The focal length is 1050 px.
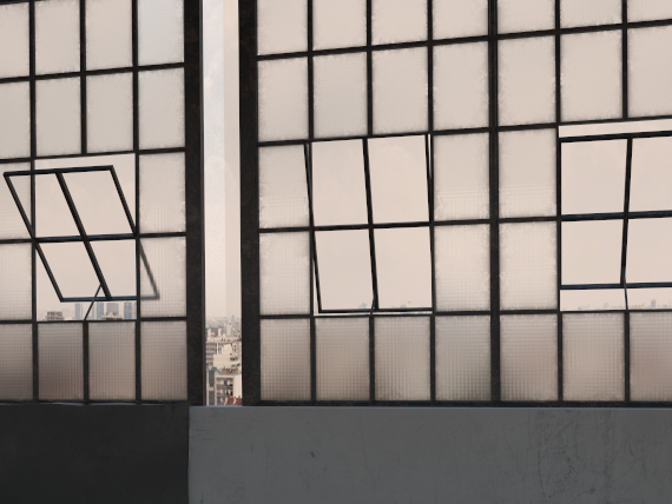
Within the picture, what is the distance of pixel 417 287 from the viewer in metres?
5.40

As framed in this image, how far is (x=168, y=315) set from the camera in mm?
5539

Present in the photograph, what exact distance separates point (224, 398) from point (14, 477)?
28.2 metres

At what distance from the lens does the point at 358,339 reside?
5320 mm

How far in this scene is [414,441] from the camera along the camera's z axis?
507 cm

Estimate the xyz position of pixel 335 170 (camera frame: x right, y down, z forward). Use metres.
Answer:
(-0.01, -0.41, 5.32)

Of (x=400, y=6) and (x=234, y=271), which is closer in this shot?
(x=400, y=6)

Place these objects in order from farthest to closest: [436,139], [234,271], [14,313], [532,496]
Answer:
1. [234,271]
2. [14,313]
3. [436,139]
4. [532,496]

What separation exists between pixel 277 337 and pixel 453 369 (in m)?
0.92

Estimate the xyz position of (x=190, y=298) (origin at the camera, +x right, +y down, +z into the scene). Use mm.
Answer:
(-769, 245, 5488)

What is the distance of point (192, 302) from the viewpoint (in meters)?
5.48

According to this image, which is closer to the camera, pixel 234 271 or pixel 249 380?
pixel 249 380

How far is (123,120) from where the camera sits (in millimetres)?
5693

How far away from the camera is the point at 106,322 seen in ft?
18.4

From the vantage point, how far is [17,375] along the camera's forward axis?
18.7ft

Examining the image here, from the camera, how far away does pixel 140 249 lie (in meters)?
5.61

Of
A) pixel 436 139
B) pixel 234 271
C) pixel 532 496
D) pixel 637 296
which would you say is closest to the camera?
pixel 532 496

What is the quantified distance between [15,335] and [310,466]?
6.08 ft

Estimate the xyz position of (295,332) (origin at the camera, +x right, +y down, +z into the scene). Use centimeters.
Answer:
(-21, 42, 539)

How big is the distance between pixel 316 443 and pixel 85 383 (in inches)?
53.5

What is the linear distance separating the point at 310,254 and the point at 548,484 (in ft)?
5.38

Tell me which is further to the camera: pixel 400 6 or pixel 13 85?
pixel 13 85

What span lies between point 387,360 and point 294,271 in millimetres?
670
